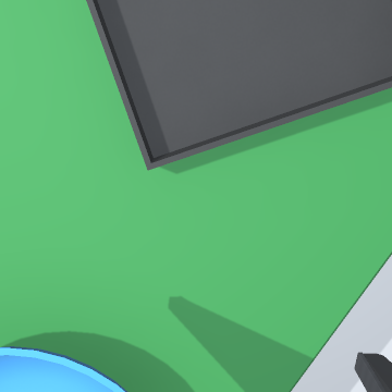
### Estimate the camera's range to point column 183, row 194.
Maybe 16.4 centimeters.

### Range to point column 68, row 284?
The depth is 17.2 centimeters.

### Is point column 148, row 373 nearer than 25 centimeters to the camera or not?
Yes

